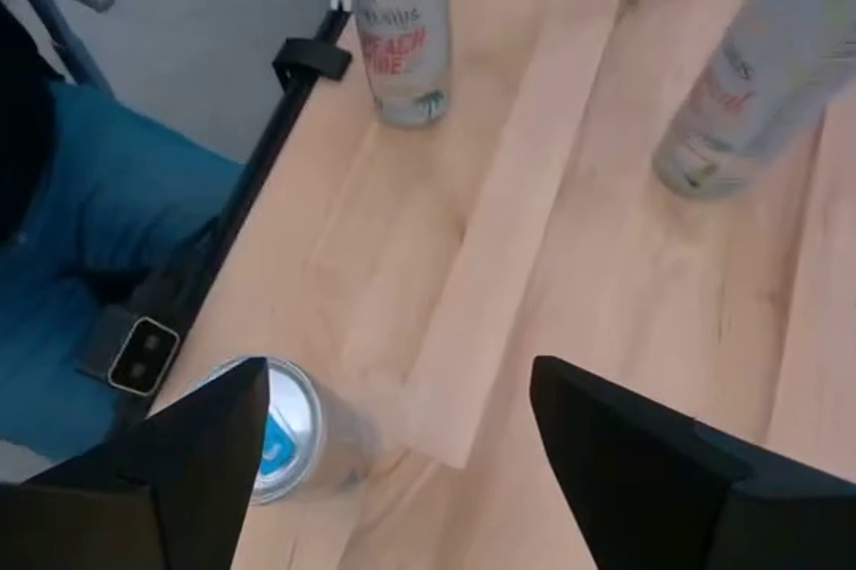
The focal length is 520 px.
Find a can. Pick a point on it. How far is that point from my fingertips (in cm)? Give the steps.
Where the fingertips would meet: pixel (408, 374), depth ~ 10.9 cm
Can: pixel (786, 59), depth ~ 21.5 cm
Forward = object depth - fingertip depth = 21.5 - 10.9 = 10.6 cm
Right of the fingertips ~ 17.0 cm
Down from the fingertips ~ -11.4 cm
Distance = sqrt(forward**2 + right**2 + down**2) = sqrt(10.6**2 + 17.0**2 + (-11.4)**2) = 23.1 cm
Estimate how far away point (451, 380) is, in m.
0.304
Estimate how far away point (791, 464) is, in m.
0.063
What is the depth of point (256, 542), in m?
0.293
